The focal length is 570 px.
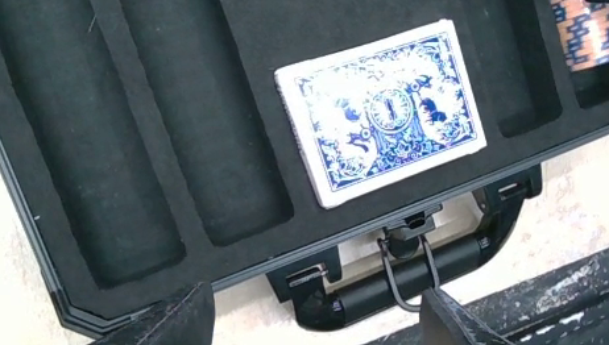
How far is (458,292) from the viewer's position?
345 mm

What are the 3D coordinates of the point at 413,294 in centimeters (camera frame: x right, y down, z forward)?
(6.2, 6.9, 31.5)

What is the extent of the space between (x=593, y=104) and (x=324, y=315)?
0.625ft

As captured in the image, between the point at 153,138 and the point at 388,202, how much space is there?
0.369 feet

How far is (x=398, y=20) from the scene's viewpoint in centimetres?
27.7

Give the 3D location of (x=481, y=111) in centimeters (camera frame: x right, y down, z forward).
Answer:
(9.1, -3.1, 28.7)

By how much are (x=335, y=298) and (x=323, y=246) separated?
0.047 meters

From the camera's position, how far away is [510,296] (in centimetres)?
35.4

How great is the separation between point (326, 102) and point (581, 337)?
0.805ft

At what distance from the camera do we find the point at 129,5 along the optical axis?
0.271 meters

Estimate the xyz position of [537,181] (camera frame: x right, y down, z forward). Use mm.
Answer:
(127, 5, 300)

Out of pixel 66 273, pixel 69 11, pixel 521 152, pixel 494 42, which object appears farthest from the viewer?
pixel 494 42

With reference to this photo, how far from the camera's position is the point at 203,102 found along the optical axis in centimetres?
27.8

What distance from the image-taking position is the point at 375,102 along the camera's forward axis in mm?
268

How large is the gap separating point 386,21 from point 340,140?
0.063 m

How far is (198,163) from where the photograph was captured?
27.7cm

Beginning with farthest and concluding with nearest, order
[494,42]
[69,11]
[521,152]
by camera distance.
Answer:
[494,42] → [521,152] → [69,11]

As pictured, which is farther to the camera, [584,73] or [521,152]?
[584,73]

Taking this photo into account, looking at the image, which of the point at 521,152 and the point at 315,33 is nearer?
the point at 315,33

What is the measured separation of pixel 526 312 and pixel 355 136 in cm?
18.6

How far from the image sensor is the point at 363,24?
0.897 feet

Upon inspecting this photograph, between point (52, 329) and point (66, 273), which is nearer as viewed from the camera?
point (66, 273)

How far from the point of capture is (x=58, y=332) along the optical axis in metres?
0.295
